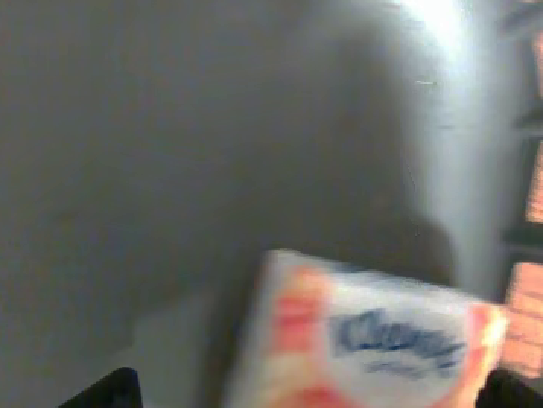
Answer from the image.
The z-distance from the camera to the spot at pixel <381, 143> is 12.5 centimetres.
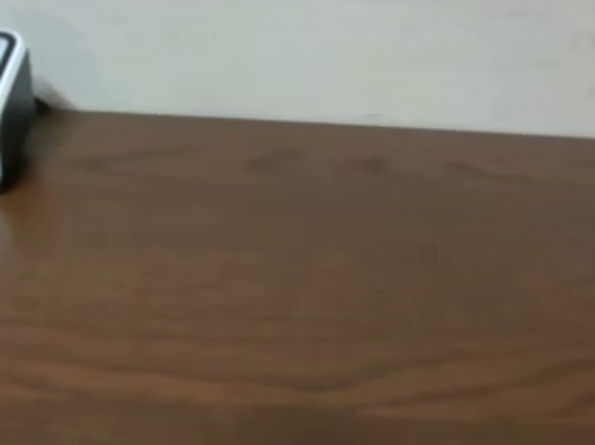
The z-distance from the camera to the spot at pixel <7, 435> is 29.0 centimetres.
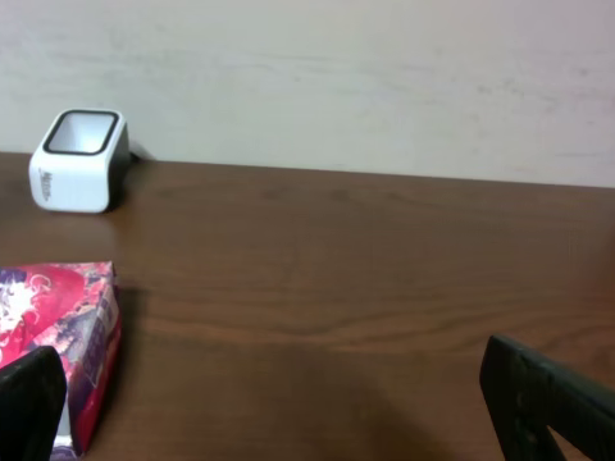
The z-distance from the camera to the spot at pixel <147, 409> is 25.7 centimetres.
